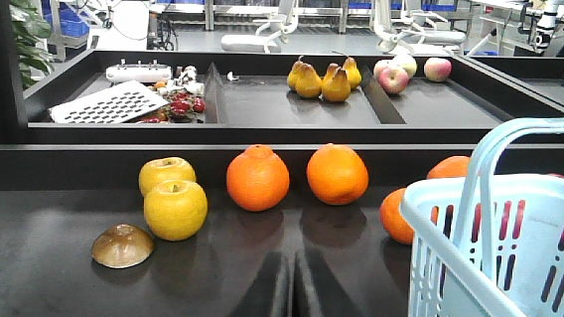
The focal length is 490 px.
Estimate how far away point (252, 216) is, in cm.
71.2
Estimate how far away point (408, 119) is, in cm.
116.5
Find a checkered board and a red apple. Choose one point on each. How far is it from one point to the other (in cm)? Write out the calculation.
Checkered board: at (120, 102), depth ≈ 107.5 cm
Red apple: at (394, 78), depth ≈ 132.1 cm
Gap in the image plane ≈ 65.8 cm
Depth gap = 132.1 - 107.5 = 24.6 cm
Total distance = √(gap in the image plane² + depth gap²) = √(65.8² + 24.6²) = 70.2 cm
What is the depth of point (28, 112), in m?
0.996
